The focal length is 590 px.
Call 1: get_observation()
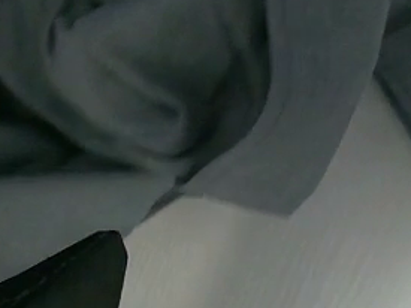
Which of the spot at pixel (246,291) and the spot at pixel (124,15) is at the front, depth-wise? spot at pixel (124,15)
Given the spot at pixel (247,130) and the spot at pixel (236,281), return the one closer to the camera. spot at pixel (247,130)
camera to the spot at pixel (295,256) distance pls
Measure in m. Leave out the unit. 0.298
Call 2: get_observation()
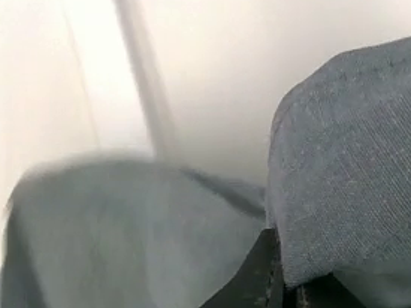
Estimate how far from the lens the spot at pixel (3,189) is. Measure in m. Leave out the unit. 0.358
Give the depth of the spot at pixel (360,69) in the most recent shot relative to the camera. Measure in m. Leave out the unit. 0.113
